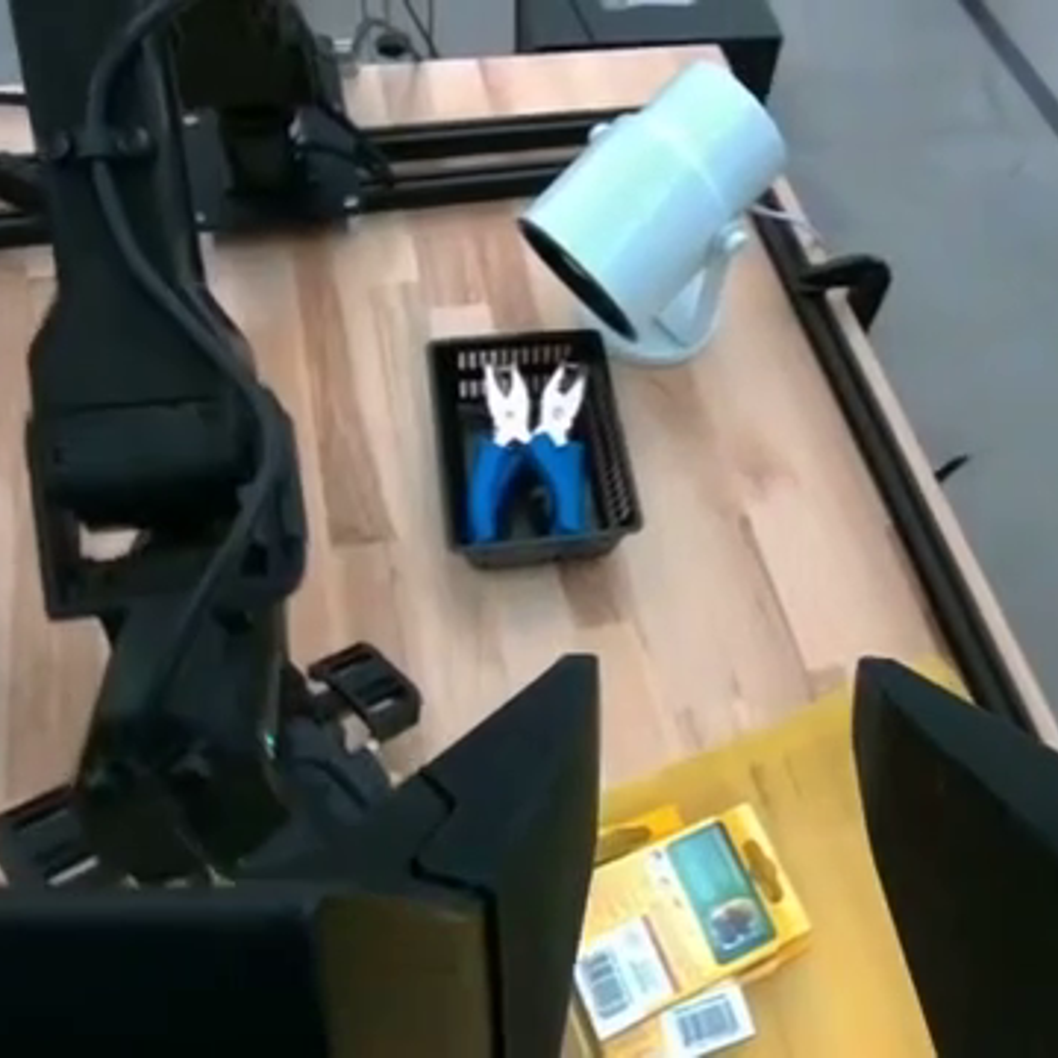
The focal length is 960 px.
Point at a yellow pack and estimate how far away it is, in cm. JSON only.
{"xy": [700, 924], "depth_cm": 46.3}
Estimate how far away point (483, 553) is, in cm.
54.9
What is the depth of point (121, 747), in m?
0.312
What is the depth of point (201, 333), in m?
0.330
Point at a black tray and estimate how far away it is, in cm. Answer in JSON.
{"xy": [536, 351], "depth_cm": 62.6}
